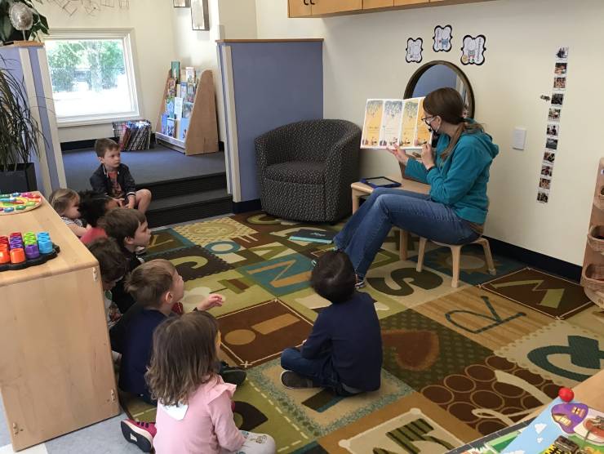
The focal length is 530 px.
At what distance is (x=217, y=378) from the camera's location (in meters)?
1.58

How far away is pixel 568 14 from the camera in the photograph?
114 inches

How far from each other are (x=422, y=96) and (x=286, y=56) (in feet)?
4.48

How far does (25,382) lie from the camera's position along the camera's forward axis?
1840mm

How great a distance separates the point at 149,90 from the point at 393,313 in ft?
16.8

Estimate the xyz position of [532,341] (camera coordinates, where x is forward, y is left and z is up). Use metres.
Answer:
(2.53, -1.10, -0.55)

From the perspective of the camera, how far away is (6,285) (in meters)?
1.72

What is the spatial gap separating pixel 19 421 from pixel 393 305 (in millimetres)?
1832

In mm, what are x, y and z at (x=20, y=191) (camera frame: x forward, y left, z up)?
(3461, 1835, 232)

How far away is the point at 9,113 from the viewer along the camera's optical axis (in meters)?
3.40

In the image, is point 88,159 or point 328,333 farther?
point 88,159

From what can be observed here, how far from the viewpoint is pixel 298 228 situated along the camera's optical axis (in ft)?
13.8

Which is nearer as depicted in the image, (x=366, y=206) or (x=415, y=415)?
(x=415, y=415)

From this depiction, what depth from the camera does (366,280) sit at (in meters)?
3.24

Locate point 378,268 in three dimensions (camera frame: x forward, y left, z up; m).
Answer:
(3.42, -0.49, -0.27)

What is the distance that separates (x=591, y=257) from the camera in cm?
290

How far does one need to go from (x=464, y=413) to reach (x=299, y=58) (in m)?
3.40

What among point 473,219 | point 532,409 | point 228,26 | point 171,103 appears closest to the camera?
point 532,409

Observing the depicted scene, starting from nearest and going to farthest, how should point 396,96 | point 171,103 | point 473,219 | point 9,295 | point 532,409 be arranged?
point 9,295 < point 532,409 < point 473,219 < point 396,96 < point 171,103

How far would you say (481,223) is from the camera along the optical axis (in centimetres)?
299

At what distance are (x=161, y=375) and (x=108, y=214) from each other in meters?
1.40

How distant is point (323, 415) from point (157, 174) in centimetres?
345

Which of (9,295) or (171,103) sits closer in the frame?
(9,295)
